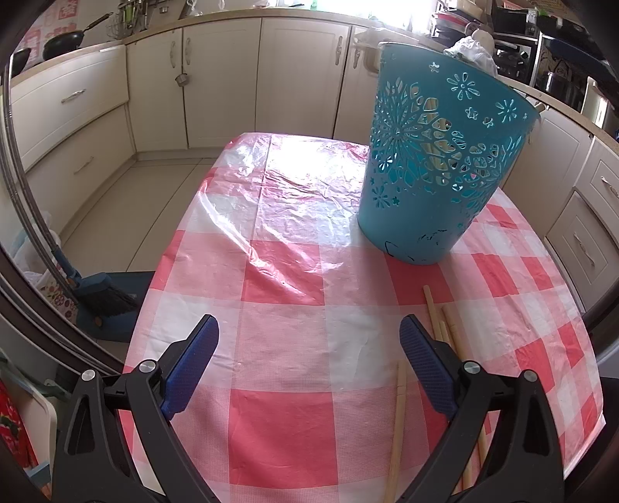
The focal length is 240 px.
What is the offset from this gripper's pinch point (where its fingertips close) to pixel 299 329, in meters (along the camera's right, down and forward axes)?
(-0.005, 0.013, 0.010)

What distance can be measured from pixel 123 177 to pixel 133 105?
16.13 inches

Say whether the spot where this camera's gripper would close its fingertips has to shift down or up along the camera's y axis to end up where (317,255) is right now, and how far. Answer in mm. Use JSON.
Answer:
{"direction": "up", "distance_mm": 32}

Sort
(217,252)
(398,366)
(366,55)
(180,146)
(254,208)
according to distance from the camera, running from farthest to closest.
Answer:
(180,146) → (366,55) → (254,208) → (217,252) → (398,366)

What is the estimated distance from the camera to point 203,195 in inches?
8.39

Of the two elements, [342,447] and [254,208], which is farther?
[254,208]

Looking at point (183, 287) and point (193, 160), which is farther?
point (193, 160)

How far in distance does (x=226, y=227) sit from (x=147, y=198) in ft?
3.211

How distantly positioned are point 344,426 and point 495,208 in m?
0.384

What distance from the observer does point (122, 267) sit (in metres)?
0.634

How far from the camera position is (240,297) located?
0.490 ft

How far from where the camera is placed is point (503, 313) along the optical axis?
161 millimetres

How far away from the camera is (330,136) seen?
3.426ft

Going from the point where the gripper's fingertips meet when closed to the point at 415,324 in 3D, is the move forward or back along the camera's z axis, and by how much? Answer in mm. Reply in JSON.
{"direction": "back", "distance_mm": 32}

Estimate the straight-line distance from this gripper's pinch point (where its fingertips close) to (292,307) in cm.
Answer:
2.2

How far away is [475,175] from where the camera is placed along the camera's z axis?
0.383ft

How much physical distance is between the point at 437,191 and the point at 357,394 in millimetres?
134

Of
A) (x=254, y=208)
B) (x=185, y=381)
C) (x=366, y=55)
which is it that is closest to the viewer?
(x=185, y=381)

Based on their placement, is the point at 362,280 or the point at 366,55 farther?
the point at 366,55

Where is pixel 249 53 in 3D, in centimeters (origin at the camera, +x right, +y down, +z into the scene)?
(-25.1, -84.5, 73.5)

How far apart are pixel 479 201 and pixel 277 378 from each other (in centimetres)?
17.7

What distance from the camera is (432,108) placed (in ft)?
0.339

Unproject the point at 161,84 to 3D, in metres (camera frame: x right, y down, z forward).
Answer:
(-0.714, -0.813, 0.774)

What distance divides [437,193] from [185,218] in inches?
7.80

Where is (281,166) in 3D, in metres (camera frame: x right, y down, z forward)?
(-0.031, -0.101, 0.270)

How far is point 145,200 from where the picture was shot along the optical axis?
34.31 inches

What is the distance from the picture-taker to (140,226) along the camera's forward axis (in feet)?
2.512
